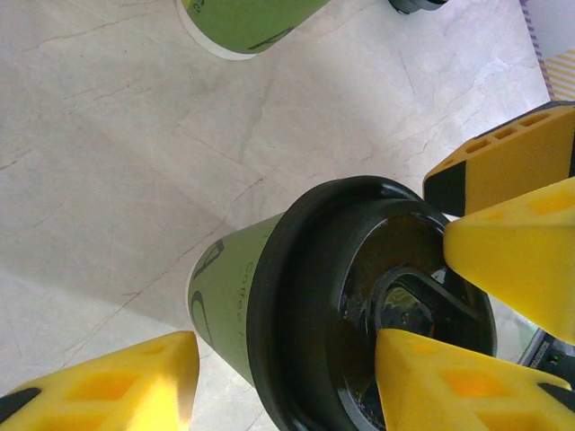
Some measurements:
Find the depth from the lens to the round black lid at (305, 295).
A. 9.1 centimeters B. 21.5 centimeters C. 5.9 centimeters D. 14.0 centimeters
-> A
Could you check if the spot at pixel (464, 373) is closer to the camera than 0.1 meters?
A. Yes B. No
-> A
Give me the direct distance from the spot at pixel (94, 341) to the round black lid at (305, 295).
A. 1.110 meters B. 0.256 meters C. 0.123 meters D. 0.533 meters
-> C
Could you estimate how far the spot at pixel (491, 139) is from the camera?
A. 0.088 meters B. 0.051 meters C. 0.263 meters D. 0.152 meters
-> D
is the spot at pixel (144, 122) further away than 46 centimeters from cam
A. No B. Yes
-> A
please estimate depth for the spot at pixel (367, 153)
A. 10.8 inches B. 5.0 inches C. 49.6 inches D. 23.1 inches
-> A
